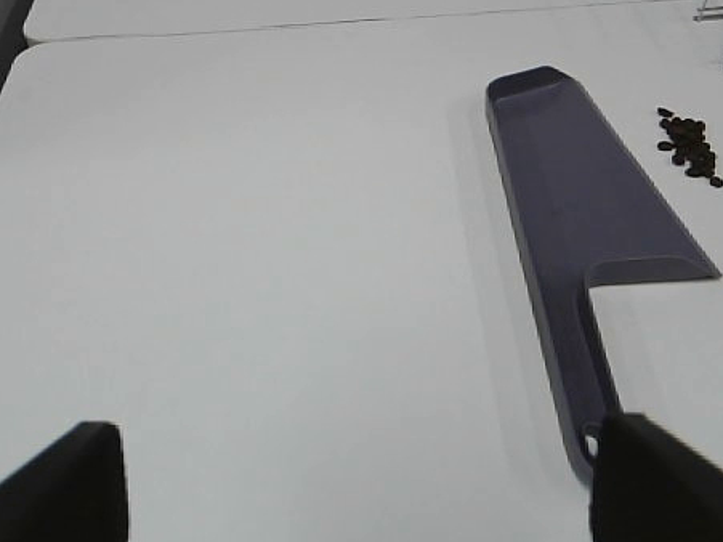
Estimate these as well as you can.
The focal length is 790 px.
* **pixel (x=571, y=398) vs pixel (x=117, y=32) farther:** pixel (x=117, y=32)
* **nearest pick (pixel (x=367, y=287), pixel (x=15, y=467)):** pixel (x=15, y=467)
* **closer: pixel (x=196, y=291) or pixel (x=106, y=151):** pixel (x=196, y=291)
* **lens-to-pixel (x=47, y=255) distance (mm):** 506
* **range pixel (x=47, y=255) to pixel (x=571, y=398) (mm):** 332
